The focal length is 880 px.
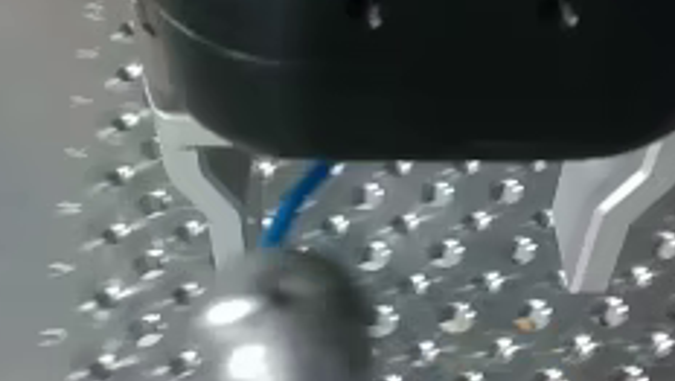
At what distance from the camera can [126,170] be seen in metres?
0.257

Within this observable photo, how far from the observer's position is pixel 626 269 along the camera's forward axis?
23.9 centimetres

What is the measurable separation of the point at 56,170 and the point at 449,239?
11.4 cm

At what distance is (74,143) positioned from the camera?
0.859ft

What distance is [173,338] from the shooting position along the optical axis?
225 mm

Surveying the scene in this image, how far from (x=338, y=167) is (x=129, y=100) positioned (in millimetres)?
69

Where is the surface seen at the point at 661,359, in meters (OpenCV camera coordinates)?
(0.083, 0.043, 0.223)

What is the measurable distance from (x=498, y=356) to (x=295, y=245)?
62mm

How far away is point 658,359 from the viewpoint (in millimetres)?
223

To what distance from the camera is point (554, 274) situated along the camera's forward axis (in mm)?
238

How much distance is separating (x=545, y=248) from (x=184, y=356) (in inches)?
3.99

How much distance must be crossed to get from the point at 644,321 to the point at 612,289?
12 millimetres

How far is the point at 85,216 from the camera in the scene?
0.247 meters

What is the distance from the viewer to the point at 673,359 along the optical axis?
22.3 centimetres

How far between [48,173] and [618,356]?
0.541ft

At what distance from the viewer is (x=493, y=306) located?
0.232 metres

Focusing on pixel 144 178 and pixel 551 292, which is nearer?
pixel 551 292

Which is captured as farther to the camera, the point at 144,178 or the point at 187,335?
the point at 144,178

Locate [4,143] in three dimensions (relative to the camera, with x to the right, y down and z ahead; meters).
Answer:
(-0.097, -0.014, 0.261)

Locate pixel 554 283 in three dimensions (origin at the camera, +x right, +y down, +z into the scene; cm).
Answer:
(5.8, 2.5, 23.6)
